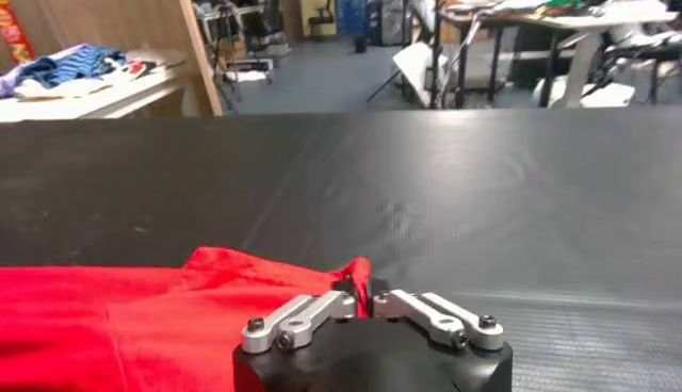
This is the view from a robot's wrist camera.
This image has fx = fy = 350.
Judging from the image, how far is the point at (x=116, y=341) from the point at (x=597, y=323)?
A: 46.1cm
B: 28.0cm
C: 76.1cm
D: 17.0cm
=> B: 28.0cm
Need to know if the point at (x=261, y=109) is further from the camera than the point at (x=622, y=363).
A: Yes
B: No
=> A: Yes
Can you tell how far the point at (x=597, y=323) is from the camera?
A: 19.7cm
B: 9.4cm
C: 4.5cm
=> A: 19.7cm
the point at (x=593, y=127) further than 90cm from cam
A: No
B: Yes
=> A: No
